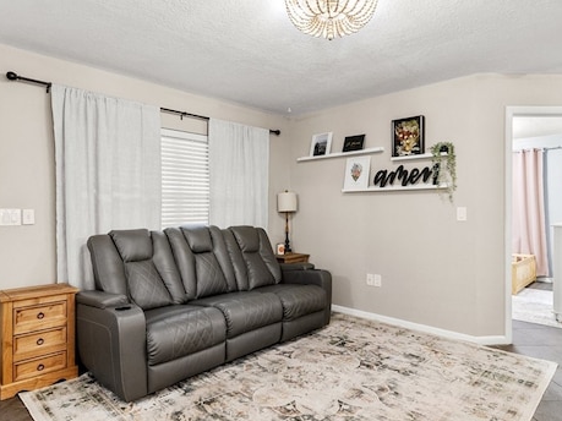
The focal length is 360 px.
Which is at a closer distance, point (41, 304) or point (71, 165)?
point (41, 304)

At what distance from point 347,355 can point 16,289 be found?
8.73 ft

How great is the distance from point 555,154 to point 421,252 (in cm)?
451

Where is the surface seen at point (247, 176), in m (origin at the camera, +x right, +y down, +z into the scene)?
(-0.40, -0.41, 4.42)

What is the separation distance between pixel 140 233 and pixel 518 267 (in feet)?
17.4

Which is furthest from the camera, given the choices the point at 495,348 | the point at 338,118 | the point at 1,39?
the point at 338,118

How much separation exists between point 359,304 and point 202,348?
2236mm

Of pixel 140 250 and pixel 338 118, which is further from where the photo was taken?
pixel 338 118

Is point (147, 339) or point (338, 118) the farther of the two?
point (338, 118)

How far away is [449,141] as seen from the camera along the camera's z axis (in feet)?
11.6

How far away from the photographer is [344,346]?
320 cm

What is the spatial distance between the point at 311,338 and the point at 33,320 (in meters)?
2.27

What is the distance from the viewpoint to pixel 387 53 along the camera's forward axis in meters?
2.93

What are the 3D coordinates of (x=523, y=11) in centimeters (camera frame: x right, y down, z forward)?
(153, -125, 230)

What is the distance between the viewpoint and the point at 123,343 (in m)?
2.19

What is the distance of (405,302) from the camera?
12.5 ft

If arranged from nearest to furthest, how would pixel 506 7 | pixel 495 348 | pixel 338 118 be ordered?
pixel 506 7, pixel 495 348, pixel 338 118

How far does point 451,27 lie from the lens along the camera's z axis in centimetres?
251

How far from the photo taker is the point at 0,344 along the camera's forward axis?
2.38 meters

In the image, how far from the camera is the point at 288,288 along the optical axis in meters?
3.47

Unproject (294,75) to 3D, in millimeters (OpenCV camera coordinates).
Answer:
(129, -1271, 3435)

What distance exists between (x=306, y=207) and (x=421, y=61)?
226 cm

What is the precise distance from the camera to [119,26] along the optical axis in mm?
2513
